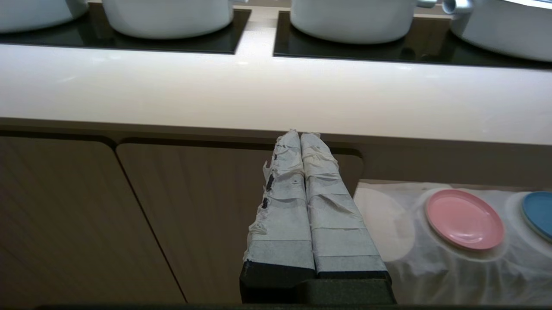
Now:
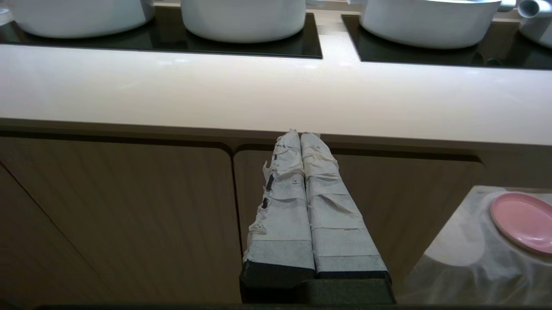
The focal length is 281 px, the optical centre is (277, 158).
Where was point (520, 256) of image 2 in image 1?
[447, 252]
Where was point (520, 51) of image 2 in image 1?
[446, 47]
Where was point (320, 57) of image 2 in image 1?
[232, 52]
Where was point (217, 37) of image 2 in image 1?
[137, 34]
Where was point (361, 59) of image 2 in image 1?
[274, 54]
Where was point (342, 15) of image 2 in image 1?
[279, 12]
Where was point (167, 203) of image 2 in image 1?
[71, 195]
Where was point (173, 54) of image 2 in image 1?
[90, 50]
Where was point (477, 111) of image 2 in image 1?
[364, 106]
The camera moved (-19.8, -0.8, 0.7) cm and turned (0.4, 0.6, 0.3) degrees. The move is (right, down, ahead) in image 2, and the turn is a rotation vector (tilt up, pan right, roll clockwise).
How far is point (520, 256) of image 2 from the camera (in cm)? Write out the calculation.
In image 1: (447, 252)
Lens distortion: small
Corrected for the turn = (447, 252) rotated by (-0.4, -0.6, -0.3) degrees = (444, 253)
Shift in x = 444 − 520 = -76 px
Pixels from centre = 444 − 277 = 167 px
Depth = (focal length × move right − pixels from centre × move ahead) ÷ shift = (281 × (-19.8) − 167 × 0.7) ÷ (-76) = (-5563.8 − 116.9) ÷ (-76) = -5680.7 ÷ (-76) = 74.7 cm
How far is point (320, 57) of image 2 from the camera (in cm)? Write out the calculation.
In image 1: (232, 52)
Lens distortion: small
Corrected for the turn = (232, 52) rotated by (-0.4, -0.6, -0.3) degrees = (229, 54)
Shift in x = 229 − 320 = -91 px
Pixels from centre = 229 − 277 = -48 px
Depth = (focal length × move right − pixels from centre × move ahead) ÷ shift = (281 × (-19.8) − (-48) × 0.7) ÷ (-91) = (-5563.8 − (-33.6)) ÷ (-91) = -5530.2 ÷ (-91) = 60.8 cm
